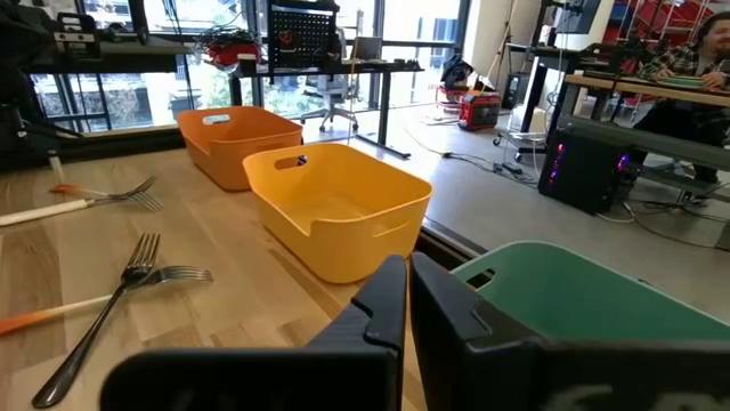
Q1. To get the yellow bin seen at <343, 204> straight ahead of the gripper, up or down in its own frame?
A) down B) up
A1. A) down

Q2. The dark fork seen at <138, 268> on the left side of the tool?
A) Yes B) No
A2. A) Yes

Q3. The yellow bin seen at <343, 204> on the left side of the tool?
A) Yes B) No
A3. A) Yes

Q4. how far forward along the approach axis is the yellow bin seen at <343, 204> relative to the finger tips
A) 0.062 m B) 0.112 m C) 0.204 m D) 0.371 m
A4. D) 0.371 m

